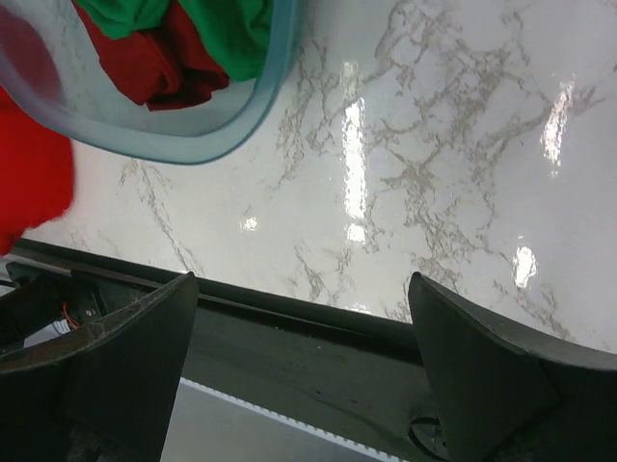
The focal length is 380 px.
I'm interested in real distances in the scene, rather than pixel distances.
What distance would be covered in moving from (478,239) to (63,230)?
464mm

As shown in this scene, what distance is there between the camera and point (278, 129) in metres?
0.27

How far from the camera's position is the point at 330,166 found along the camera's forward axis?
0.871ft

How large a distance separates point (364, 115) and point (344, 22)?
0.06 m

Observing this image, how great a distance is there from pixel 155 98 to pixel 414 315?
22.1cm

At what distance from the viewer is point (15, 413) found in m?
0.06

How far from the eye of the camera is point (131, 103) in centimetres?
32.6

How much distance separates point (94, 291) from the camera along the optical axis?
47.1cm

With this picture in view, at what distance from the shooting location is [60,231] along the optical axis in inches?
18.24

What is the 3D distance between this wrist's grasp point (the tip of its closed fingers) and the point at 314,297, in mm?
175

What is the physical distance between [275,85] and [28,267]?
0.54 metres

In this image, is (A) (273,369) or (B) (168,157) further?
(A) (273,369)

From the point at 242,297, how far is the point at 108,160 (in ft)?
0.62

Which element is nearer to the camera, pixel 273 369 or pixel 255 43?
pixel 255 43

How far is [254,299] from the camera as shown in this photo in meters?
0.36

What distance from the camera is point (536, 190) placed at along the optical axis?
0.701 ft

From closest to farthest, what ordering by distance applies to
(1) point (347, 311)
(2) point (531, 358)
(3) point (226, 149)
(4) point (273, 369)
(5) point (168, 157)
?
(2) point (531, 358), (3) point (226, 149), (5) point (168, 157), (1) point (347, 311), (4) point (273, 369)

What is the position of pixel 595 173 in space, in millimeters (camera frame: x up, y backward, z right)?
(31, -198, 153)

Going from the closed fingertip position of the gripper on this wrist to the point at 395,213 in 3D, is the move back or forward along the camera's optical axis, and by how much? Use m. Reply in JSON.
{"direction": "forward", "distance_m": 0.108}

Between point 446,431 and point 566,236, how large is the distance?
0.16 metres

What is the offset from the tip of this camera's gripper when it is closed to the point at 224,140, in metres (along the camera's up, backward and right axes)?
(0.069, -0.050, -0.042)

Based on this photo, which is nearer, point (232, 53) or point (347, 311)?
point (232, 53)

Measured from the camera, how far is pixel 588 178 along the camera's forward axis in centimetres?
20.0

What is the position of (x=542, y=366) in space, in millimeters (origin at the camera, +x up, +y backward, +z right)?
(-24, -66, 42)

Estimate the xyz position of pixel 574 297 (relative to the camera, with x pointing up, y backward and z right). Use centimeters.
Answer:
(-4.0, -22.7, 16.3)

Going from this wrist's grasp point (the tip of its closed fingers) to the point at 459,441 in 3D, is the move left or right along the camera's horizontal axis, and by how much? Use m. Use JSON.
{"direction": "right", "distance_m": 0.044}

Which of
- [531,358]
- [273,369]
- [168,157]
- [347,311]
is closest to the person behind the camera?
[531,358]
